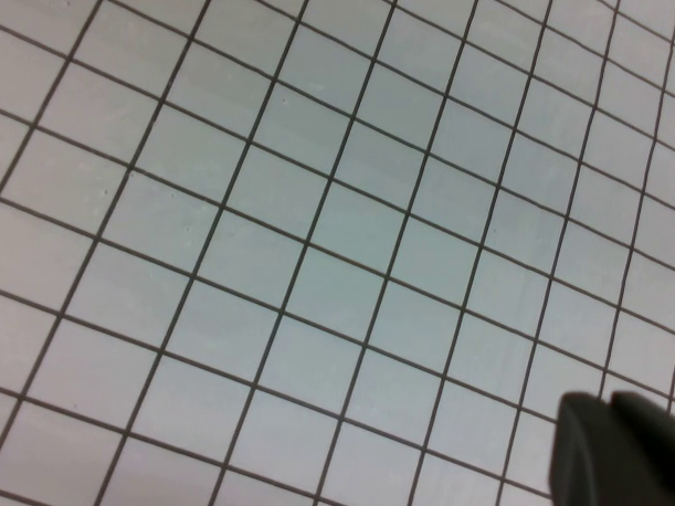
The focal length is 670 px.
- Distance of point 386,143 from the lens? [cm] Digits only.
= 38.3
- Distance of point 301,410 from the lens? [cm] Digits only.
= 33.7
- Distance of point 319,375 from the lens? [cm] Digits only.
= 34.4
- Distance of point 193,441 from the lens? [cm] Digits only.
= 31.8
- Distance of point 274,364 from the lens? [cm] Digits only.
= 33.8
